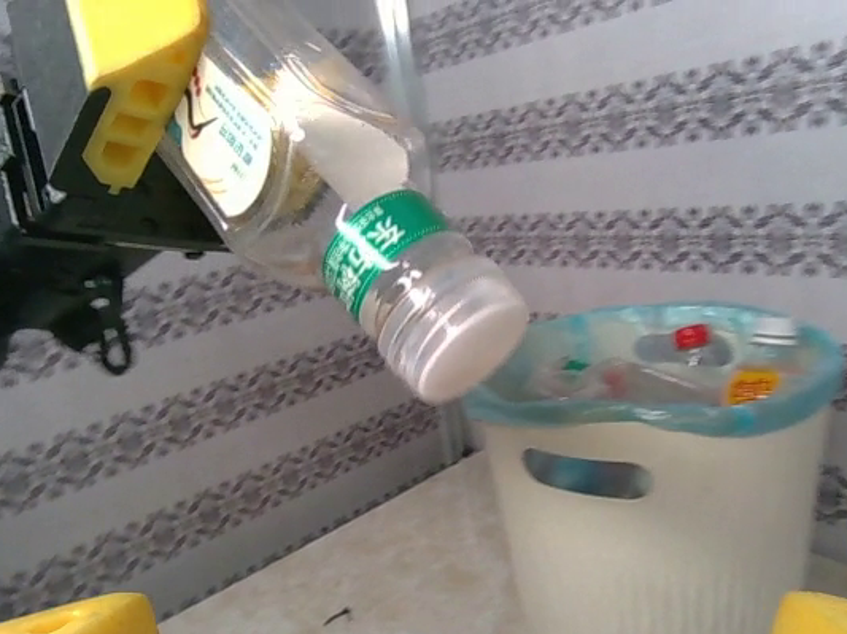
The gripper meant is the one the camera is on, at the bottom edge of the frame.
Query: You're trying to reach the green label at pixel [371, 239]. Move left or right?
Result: left
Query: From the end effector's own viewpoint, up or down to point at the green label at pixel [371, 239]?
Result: up
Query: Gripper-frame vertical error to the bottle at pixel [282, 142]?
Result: 59mm up
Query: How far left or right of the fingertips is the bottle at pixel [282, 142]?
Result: 49mm to the left
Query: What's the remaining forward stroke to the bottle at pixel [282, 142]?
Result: about 114mm
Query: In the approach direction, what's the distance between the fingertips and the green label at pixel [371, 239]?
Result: about 100mm
